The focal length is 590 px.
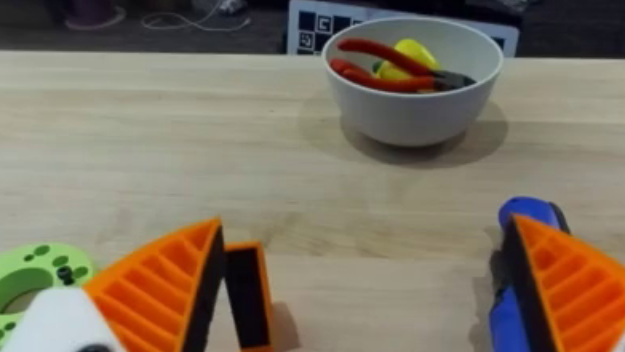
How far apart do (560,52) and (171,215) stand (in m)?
2.597

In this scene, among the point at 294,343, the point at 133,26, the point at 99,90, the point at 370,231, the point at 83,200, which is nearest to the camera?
the point at 294,343

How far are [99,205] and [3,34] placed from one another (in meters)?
3.207

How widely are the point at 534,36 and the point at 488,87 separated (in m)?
2.607

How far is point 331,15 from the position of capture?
1.612 metres

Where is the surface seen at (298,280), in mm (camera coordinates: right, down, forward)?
(-9, 69, 386)

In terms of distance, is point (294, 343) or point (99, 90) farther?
point (99, 90)

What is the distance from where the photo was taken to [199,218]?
44.4cm

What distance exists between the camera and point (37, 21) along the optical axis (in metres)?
3.313

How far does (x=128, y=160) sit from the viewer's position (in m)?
0.510

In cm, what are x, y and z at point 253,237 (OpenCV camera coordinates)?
(-4.2, 4.5, 42.4)

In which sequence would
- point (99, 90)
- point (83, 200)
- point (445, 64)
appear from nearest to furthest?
point (83, 200)
point (445, 64)
point (99, 90)

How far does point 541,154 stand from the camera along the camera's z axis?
487 millimetres

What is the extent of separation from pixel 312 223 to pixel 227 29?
2.835 metres

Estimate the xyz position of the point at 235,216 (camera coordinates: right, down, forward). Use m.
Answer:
(-0.057, 0.031, 0.443)

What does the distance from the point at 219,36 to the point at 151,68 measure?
8.223 feet

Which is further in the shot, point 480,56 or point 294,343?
point 480,56

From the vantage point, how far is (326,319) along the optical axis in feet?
1.180

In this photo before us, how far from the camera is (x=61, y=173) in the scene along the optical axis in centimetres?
50.0

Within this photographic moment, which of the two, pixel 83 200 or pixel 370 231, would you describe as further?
pixel 83 200

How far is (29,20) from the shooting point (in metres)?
3.323

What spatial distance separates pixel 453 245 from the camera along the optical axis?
403 mm

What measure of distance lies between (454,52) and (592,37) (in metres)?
2.607
